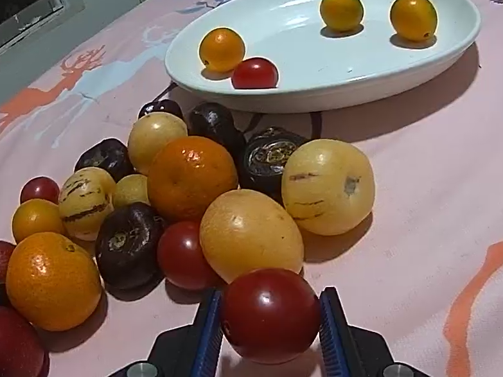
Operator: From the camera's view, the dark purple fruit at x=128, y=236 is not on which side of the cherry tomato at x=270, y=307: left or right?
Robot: right
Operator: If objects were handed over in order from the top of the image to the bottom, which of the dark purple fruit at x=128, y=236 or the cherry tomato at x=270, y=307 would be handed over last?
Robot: the cherry tomato
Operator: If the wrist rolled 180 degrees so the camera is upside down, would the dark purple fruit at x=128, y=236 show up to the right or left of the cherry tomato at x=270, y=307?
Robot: right
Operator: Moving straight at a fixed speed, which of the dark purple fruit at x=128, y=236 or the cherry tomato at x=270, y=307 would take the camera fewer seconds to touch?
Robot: the cherry tomato
